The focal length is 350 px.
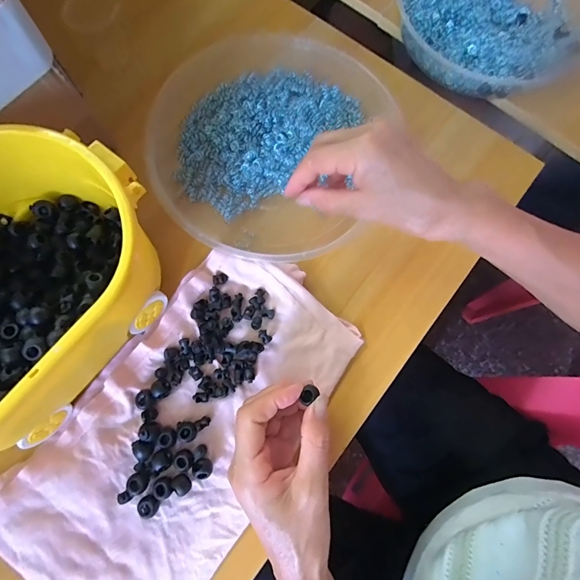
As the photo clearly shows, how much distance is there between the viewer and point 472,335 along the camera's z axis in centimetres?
86.7

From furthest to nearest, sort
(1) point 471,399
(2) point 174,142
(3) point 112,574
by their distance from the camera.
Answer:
1. (1) point 471,399
2. (2) point 174,142
3. (3) point 112,574

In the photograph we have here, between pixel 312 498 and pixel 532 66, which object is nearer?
pixel 312 498

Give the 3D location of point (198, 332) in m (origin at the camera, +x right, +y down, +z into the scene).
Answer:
(-0.079, 0.036, 0.303)

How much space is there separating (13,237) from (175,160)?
0.152 m

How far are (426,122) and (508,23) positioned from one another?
146mm

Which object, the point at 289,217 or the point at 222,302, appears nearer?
the point at 222,302

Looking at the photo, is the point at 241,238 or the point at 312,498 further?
the point at 241,238

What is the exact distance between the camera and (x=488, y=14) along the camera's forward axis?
38.5 cm

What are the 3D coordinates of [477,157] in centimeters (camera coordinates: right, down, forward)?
(20.5, -14.5, 38.3)

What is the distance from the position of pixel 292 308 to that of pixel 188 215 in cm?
13.2

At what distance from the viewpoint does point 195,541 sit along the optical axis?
10.60 inches

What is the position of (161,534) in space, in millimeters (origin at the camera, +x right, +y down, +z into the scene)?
(-99, 189, 270)

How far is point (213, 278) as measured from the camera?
1.023 ft

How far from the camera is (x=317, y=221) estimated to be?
338 mm

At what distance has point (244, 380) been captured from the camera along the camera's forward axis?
29.7cm

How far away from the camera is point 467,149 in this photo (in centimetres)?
38.3

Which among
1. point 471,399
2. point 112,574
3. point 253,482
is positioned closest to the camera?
point 253,482

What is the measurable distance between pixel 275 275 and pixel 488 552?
29.4 cm

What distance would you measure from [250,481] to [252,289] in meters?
0.154

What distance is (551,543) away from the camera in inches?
10.07

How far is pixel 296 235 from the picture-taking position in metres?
0.339

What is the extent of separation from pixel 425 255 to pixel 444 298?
0.139 feet
